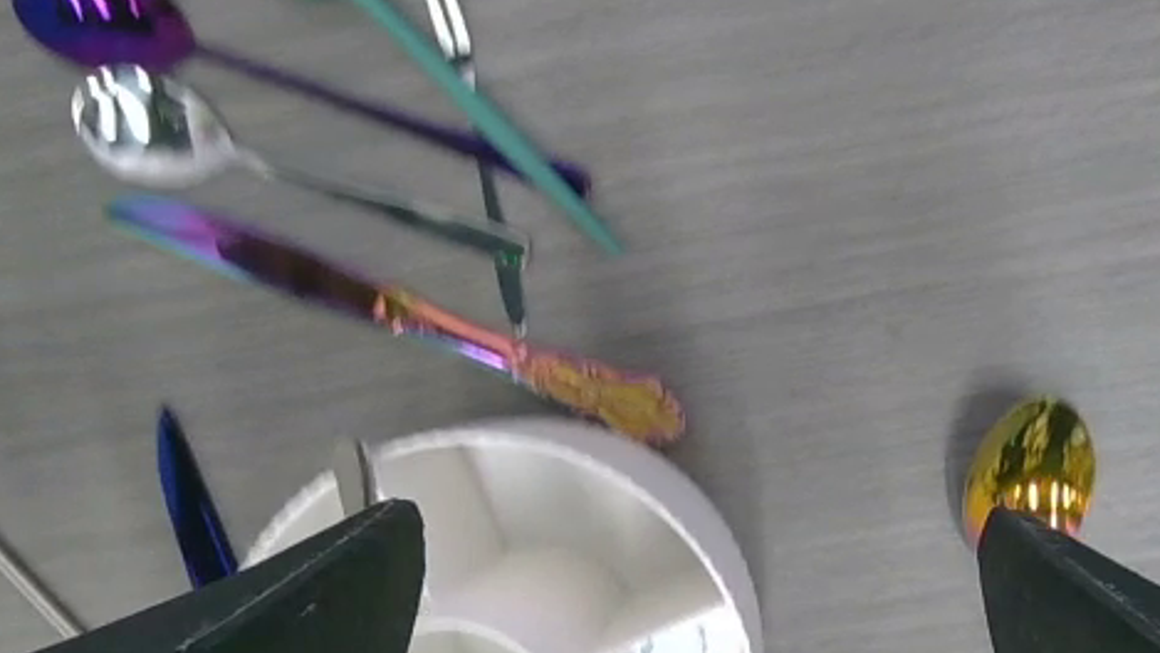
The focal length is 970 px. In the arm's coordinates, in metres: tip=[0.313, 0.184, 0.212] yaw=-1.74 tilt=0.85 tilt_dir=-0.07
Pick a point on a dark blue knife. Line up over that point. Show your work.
Dark blue knife: pixel (196, 523)
Going straight down, the gripper lands at: (767, 451)
Gap right in the picture ≈ -0.211 m
Gap up in the picture ≈ -0.030 m
Picture right, in the arm's axes = (cos(yaw), sin(yaw)) = (cos(-1.74), sin(-1.74)) = (-0.168, -0.986)
Picture up, in the arm's axes = (-sin(yaw), cos(yaw)) = (0.986, -0.168)
Move = gap right × picture right + gap up × picture up = -0.211 × (-0.168, -0.986) + (-0.030) × (0.986, -0.168) = (0.006, 0.213) m
New position = tip + move = (0.313, 0.184) + (0.006, 0.213) = (0.319, 0.397) m
Length of the move = √(0.006² + 0.213²) = 0.213 m
Lined up to begin with (within 0.02 m)? 0.213 ≥ 0.02, so no
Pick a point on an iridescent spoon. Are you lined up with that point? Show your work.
Iridescent spoon: pixel (1037, 453)
Going straight down, the gripper lands at: (767, 451)
Gap right in the picture ≈ 0.086 m
Gap up in the picture ≈ 0.002 m
Picture right, in the arm's axes = (cos(yaw), sin(yaw)) = (cos(-1.74), sin(-1.74)) = (-0.168, -0.986)
Picture up, in the arm's axes = (-sin(yaw), cos(yaw)) = (0.986, -0.168)
Move = gap right × picture right + gap up × picture up = 0.086 × (-0.168, -0.986) + 0.002 × (0.986, -0.168) = (-0.012, -0.085) m
New position = tip + move = (0.313, 0.184) + (-0.012, -0.085) = (0.301, 0.099) m
Length of the move = √((-0.012)² + (-0.085)²) = 0.086 m
Lined up (within 0.02 m)? 0.086 ≥ 0.02, so no
